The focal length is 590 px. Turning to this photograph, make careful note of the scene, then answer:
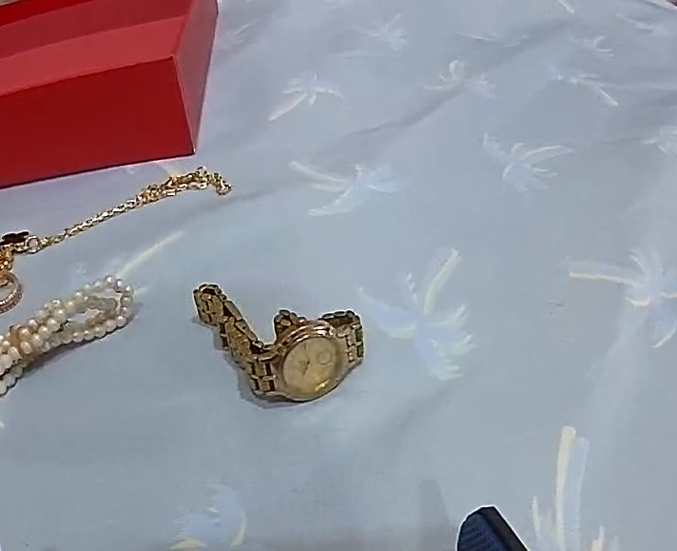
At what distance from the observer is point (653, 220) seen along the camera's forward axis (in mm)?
217

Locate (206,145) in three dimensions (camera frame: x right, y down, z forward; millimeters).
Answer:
(-60, -62, 268)

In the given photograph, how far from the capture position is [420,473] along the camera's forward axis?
13.9 cm

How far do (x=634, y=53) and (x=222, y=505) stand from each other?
0.41 meters

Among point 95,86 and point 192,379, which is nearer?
point 192,379

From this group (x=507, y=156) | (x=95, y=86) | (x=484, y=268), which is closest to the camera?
(x=484, y=268)

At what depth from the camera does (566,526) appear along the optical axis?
0.416 feet

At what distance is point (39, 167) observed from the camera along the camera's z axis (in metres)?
0.25

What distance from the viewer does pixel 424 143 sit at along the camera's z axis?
25.9 centimetres

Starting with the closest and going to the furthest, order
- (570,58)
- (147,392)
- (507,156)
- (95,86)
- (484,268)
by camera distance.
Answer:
(147,392)
(484,268)
(95,86)
(507,156)
(570,58)

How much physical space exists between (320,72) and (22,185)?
0.17m

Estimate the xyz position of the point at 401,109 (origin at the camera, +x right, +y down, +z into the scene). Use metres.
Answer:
(0.033, -0.083, 0.287)

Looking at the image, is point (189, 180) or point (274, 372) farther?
point (189, 180)

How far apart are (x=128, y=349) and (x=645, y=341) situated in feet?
0.54

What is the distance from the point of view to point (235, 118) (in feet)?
0.94

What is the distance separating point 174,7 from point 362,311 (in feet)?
1.17

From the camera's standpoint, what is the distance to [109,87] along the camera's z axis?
0.758 feet

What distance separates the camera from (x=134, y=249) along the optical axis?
0.21 m

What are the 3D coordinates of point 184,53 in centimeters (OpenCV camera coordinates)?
(-6.8, -10.7, 25.8)

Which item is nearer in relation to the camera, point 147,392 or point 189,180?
point 147,392

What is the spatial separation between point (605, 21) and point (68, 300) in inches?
17.82

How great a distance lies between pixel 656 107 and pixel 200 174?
0.866 feet

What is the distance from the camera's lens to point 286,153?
0.26 m
